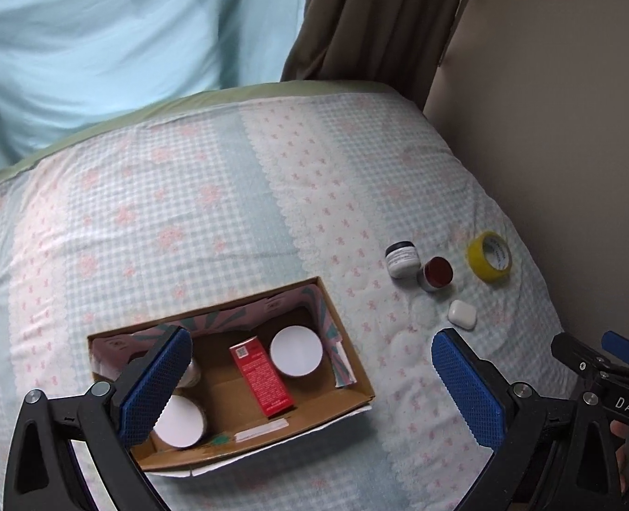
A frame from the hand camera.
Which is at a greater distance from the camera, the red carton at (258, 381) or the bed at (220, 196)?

bed

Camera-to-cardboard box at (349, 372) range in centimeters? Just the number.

32.3

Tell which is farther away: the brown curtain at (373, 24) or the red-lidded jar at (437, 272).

brown curtain

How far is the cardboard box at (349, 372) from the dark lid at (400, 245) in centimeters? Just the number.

22.5

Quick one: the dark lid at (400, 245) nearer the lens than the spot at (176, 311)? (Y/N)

N

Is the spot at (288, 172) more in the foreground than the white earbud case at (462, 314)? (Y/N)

N

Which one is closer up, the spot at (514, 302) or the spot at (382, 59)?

spot at (514, 302)

